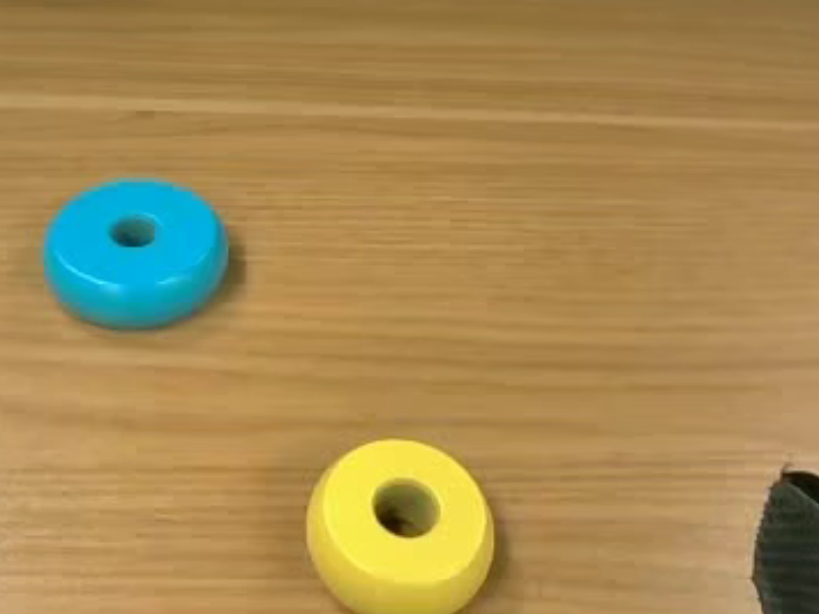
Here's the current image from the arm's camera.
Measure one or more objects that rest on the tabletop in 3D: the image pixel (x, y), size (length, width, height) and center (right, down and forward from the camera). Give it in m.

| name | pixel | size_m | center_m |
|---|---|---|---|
| blue ring | [139, 252] | [0.058, 0.056, 0.021] | [-0.093, -0.015, 0.305] |

